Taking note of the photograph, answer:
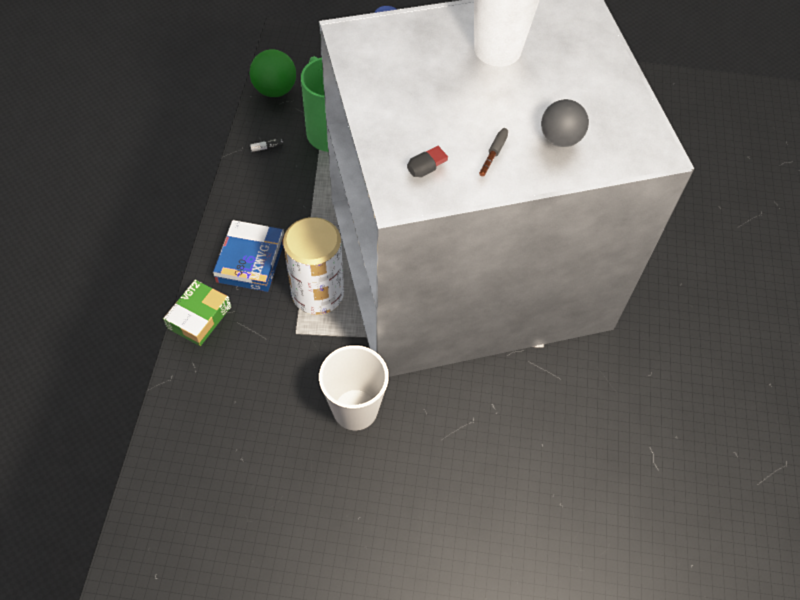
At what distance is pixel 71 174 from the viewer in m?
2.035

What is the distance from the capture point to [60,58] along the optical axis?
2232 mm

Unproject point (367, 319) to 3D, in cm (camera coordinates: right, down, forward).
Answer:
(-4.0, 2.4, 105.8)

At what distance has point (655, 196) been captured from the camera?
82.4 cm

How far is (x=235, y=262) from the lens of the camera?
3.524ft

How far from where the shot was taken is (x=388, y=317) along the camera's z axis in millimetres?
900

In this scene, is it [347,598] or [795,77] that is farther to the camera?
[795,77]

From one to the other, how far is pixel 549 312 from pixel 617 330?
13.4cm

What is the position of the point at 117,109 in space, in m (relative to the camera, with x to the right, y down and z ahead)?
(-0.711, -0.480, 2.145)

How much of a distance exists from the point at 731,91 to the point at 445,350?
64.9 centimetres

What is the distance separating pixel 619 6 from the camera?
239.2 centimetres

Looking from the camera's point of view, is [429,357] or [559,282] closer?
[559,282]

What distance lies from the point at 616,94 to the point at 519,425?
38.9cm

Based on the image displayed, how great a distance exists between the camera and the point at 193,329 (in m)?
1.023

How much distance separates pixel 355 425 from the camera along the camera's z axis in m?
0.970

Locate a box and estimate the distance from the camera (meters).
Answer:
(197, 312), 1.035 meters

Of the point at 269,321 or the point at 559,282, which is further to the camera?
the point at 269,321

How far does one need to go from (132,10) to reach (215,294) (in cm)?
158.8
